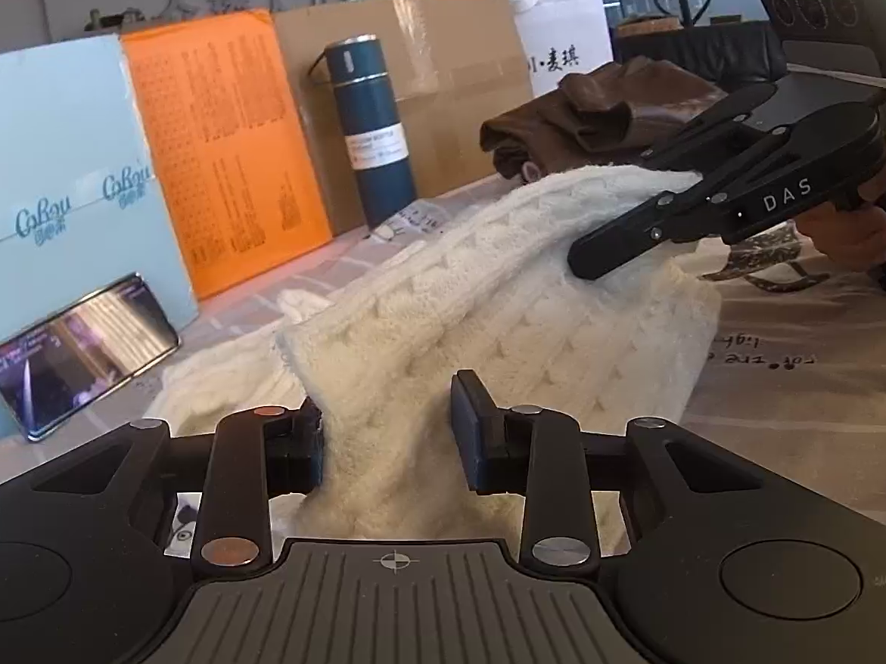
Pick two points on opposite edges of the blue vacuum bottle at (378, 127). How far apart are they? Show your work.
Real span ≈ 6.3 cm
Opposite edges: (345, 137), (400, 122)
Apparent span = √((400 - 345)² + (137 - 122)²) = 57 px
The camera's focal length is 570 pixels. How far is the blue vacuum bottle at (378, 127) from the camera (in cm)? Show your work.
Distance from the camera = focal length · real span / apparent span = 570 · 6.3 / 57 = 63.0 cm
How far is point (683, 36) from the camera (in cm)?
169.3
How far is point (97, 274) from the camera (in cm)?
41.4
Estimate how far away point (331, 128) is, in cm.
65.7
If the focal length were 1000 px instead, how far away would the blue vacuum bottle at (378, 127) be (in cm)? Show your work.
Distance from the camera = focal length · real span / apparent span = 1000 · 6.3 / 57 = 110.5 cm
